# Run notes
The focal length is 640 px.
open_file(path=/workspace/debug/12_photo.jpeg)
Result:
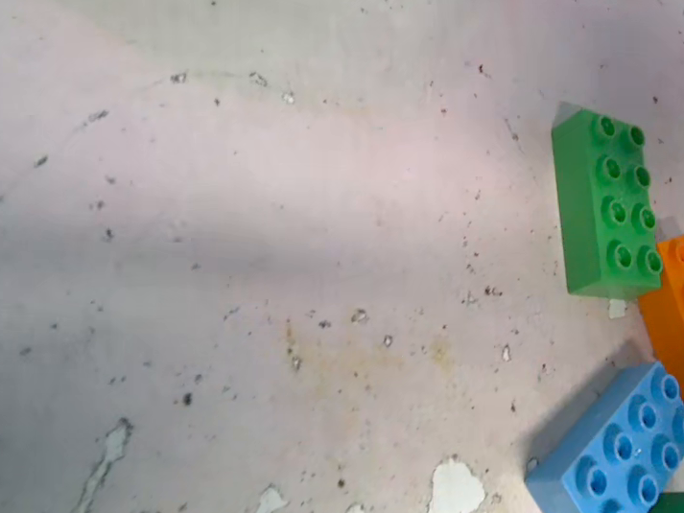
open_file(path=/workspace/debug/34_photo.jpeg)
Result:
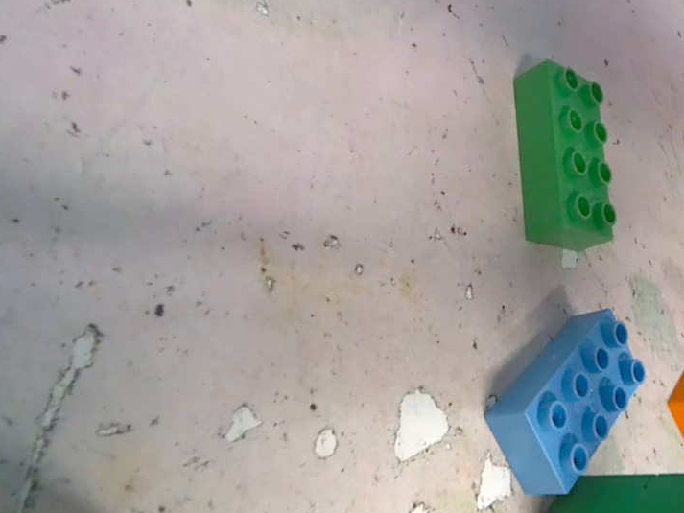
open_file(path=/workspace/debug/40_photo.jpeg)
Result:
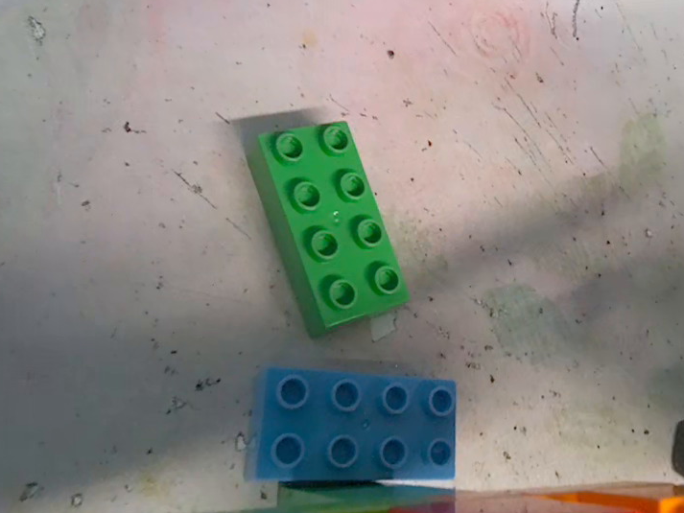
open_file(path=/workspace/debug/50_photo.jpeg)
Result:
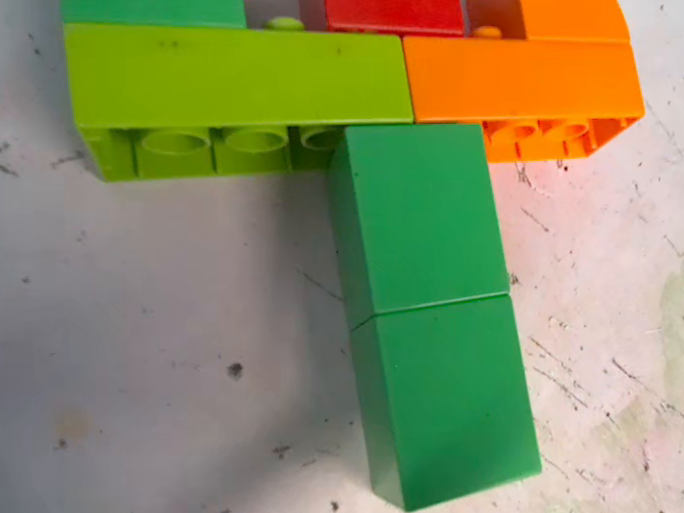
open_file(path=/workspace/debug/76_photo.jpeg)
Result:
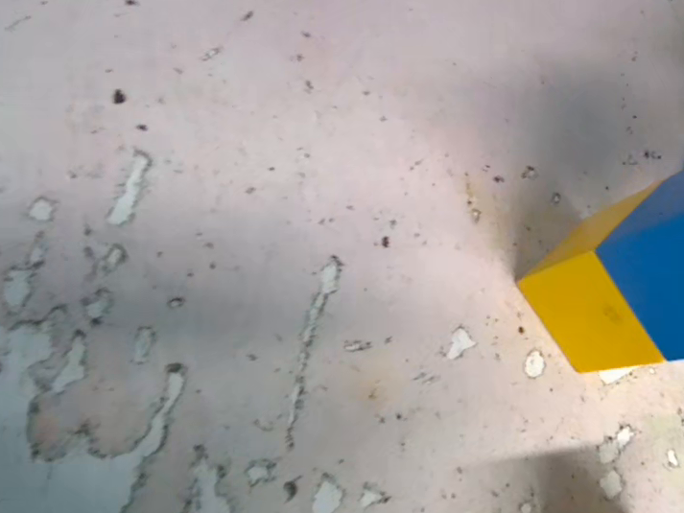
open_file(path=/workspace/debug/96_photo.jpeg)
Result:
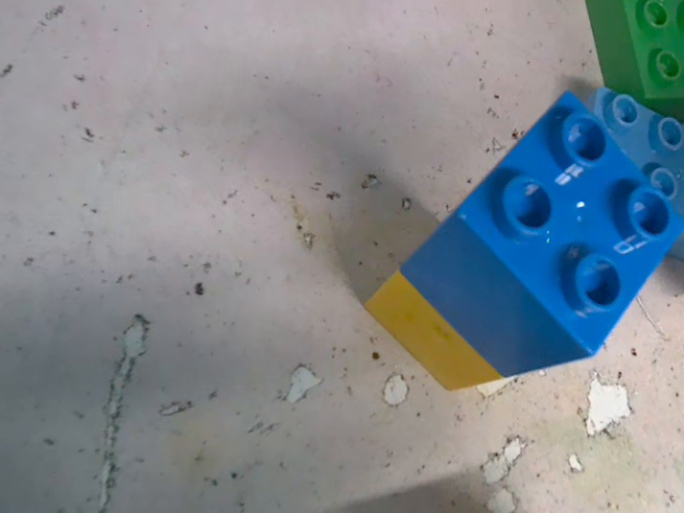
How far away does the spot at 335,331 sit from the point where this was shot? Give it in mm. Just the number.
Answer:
169
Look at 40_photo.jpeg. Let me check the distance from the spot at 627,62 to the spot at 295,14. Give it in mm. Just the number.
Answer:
172
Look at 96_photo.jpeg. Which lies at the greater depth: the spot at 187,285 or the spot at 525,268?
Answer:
spot at 187,285
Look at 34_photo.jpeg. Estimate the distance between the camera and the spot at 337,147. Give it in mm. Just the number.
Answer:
200
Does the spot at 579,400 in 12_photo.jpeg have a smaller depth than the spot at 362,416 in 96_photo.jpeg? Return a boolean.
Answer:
false
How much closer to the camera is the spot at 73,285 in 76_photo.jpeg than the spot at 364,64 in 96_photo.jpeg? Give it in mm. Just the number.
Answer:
34
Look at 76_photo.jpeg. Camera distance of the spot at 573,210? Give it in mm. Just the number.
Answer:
183
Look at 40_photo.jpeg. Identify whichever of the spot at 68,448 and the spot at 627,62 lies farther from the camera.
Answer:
spot at 627,62
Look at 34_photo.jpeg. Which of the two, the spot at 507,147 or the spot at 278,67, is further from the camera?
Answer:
spot at 507,147
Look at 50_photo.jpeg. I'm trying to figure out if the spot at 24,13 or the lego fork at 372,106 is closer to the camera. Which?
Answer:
lego fork at 372,106
